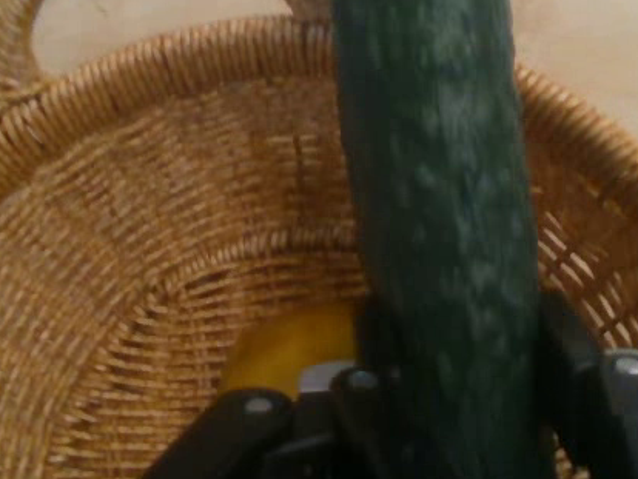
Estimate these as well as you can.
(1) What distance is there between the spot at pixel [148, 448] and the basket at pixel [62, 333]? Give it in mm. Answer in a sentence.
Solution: I get 46 mm.
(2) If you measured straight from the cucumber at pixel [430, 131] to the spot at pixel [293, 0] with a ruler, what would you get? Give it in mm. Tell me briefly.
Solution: Just about 99 mm.
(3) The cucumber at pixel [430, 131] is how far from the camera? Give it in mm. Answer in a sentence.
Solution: It's about 156 mm away.
